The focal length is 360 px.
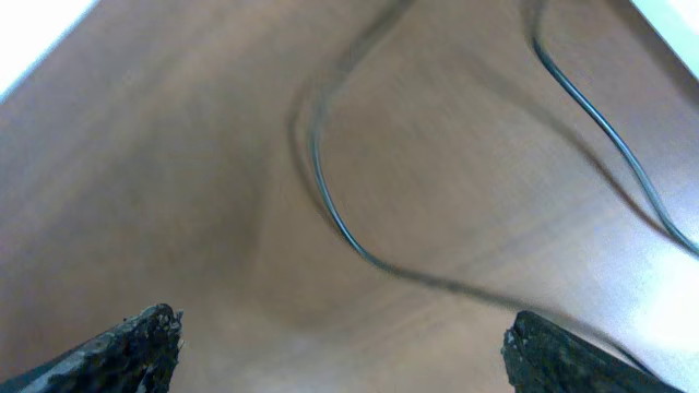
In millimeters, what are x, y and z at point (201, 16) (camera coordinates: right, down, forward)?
(-133, -164, 322)

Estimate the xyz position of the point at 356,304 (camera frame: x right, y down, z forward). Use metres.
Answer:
(0.008, 0.087, 0.283)

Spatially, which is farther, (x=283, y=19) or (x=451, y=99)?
(x=283, y=19)

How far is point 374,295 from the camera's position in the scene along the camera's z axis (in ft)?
0.92

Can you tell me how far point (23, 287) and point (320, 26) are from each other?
1.354ft

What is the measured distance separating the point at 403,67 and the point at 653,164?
0.18m

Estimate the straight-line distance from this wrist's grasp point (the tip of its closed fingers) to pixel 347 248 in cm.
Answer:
19.0

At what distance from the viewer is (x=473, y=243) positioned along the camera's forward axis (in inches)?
10.25

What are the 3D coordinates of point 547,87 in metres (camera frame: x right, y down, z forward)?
(0.142, -0.076, 0.248)

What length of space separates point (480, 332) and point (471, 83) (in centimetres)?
18.4

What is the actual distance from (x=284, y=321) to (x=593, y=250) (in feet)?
0.78

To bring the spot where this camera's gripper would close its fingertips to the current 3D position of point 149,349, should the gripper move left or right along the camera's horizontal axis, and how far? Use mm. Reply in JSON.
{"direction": "left", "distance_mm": 46}

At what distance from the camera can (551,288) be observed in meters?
0.25

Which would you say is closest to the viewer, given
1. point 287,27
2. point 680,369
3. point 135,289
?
point 680,369

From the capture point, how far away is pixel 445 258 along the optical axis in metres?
0.27

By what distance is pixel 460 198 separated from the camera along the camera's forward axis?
26.3 cm

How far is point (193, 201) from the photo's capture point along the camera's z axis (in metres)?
0.32

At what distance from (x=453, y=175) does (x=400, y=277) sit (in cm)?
8.8

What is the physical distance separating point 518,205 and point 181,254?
0.946ft

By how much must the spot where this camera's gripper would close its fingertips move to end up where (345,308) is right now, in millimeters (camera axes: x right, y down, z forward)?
(0, 56, 190)

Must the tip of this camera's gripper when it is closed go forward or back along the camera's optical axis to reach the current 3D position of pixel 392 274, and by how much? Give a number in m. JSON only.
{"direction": "forward", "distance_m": 0.181}

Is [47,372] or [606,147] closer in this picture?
[47,372]

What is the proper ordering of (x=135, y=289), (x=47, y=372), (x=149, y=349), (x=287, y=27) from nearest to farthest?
(x=47, y=372)
(x=149, y=349)
(x=287, y=27)
(x=135, y=289)

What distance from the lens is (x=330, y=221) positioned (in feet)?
0.95

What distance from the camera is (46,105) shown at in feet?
1.22

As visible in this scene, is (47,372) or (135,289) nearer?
(47,372)

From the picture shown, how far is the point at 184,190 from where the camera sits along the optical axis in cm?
32.6
